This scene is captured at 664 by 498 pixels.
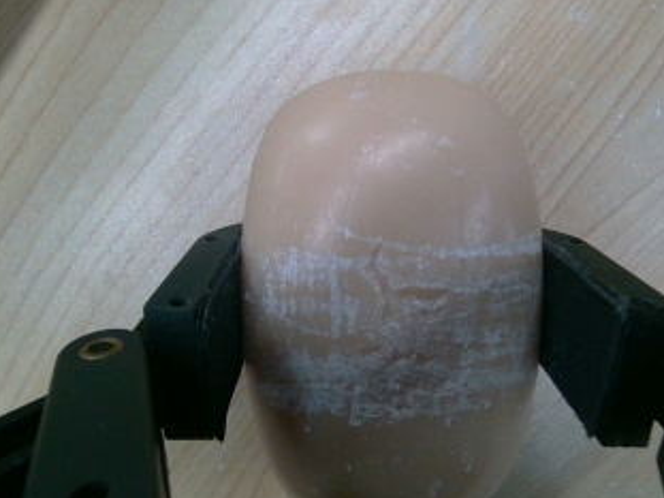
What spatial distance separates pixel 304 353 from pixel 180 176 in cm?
6.8

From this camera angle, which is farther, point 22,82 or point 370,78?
point 22,82

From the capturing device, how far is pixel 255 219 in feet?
0.241

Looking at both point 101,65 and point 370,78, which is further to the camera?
point 101,65

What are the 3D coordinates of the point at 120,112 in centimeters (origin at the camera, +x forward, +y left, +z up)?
(11.4, 5.2, 3.4)

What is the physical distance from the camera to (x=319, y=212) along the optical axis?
0.065 m

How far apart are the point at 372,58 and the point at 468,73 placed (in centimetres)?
2.3

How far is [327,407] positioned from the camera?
69 millimetres

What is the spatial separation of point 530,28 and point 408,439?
0.316 ft

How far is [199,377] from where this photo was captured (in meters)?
0.066

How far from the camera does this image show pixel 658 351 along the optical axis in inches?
2.52

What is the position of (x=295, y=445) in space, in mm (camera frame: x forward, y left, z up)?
(73, 6, -31)

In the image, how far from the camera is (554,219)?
0.115m

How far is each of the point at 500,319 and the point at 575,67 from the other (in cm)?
7.5

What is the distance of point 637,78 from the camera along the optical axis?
0.359ft

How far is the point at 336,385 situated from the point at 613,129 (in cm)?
9.4

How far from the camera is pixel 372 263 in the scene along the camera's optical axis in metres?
0.064

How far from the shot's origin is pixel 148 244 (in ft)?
0.390

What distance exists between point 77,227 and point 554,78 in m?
0.124

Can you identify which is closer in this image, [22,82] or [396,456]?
[396,456]

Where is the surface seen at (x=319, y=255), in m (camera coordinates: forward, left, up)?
(0.065, 0.002, -0.001)
